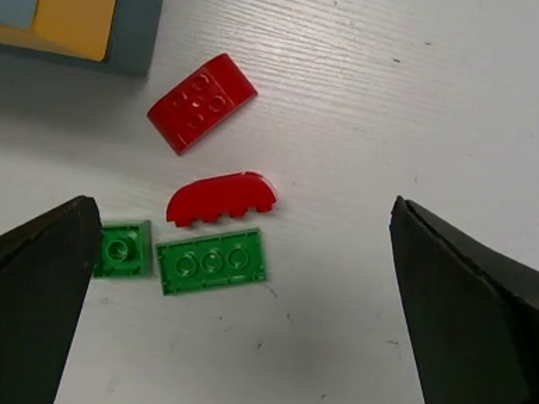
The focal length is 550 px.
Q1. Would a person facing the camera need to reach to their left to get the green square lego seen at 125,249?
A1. no

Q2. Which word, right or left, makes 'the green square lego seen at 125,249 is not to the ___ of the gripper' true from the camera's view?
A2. right

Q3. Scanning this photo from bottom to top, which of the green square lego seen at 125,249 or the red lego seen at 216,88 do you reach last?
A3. the red lego

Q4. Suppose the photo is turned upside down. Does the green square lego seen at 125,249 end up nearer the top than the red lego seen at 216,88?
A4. yes

